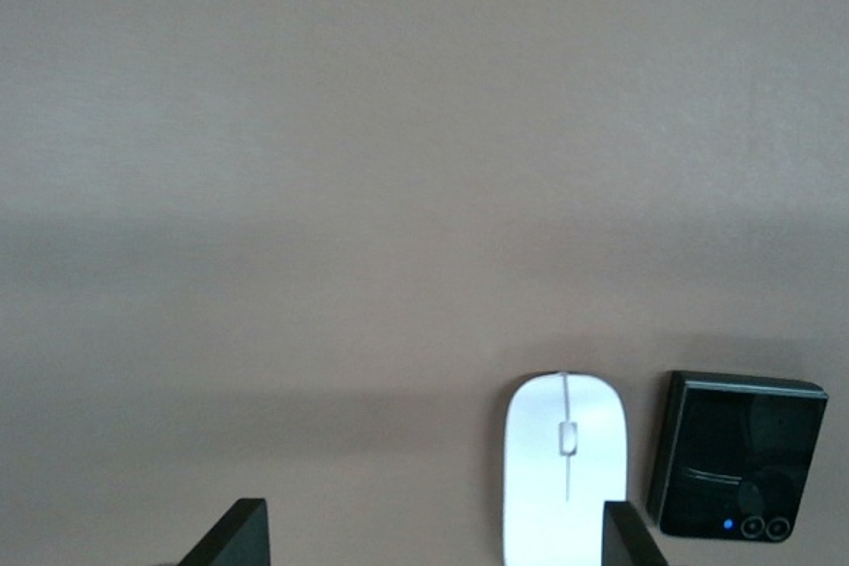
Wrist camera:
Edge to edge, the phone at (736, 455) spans 7.6 cm.
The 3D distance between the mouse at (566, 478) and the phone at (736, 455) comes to 8.6 cm.
